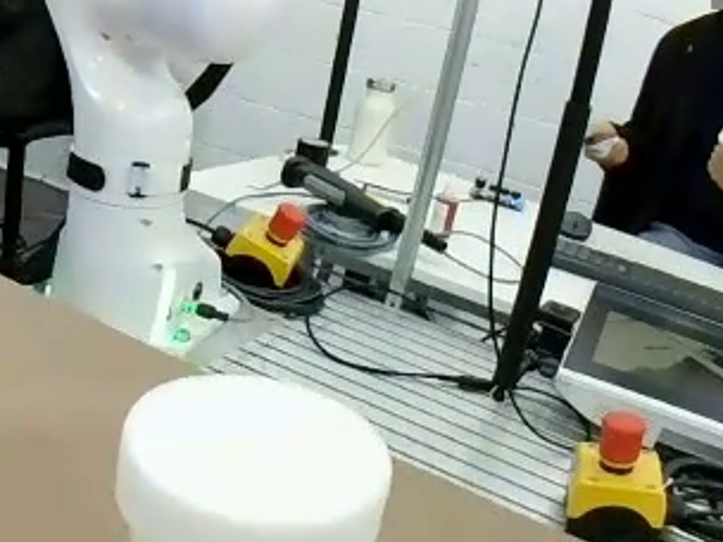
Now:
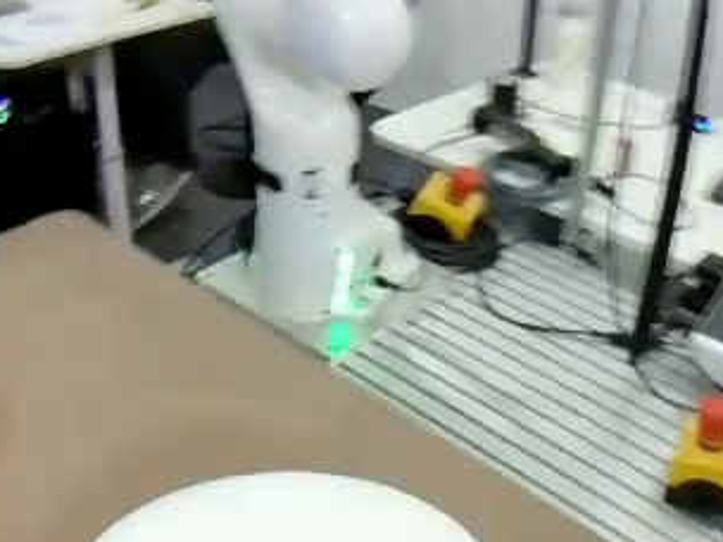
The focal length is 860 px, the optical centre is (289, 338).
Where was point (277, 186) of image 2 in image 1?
[98, 182]
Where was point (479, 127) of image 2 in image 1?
[290, 182]
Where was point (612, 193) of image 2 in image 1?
[443, 245]
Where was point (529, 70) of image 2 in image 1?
[331, 141]
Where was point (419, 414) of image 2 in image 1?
hidden
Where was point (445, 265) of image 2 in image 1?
[267, 308]
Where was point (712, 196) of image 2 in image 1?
hidden
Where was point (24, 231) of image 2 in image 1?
out of view
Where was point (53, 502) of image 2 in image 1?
out of view
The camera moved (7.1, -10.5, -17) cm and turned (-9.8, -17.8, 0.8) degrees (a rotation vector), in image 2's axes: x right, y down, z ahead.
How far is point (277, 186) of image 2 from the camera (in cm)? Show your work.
In image 1: (98, 182)
Lens distortion: small
With the camera's turn undone = (98, 182) rotated by (9.8, 17.8, -0.8) degrees = (363, 28)
Parallax in y = 28 - 186 = -158 px
Pixels from centre = 28 - 338 = -310 px
Depth = (focal length * move down - pixels from centre * move ahead) / parallax = (860 * (-10.5) - (-310) * (-17)) / (-158) = (-9030 - 5270) / (-158) = -14300 / (-158) = 90.5 cm
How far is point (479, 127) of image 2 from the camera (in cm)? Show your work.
In image 1: (290, 182)
Lens distortion: too large to triangulate
Depth ~ 125.7 cm
